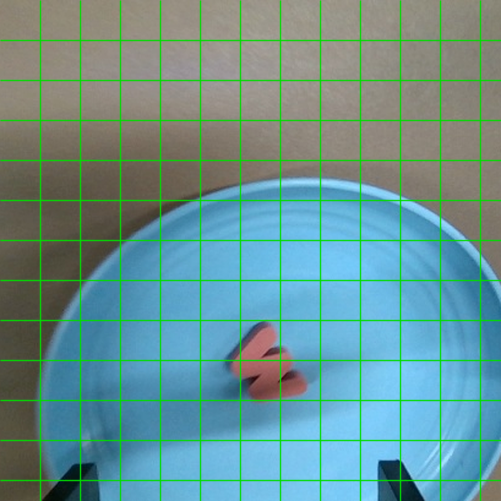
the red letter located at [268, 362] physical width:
21 mm
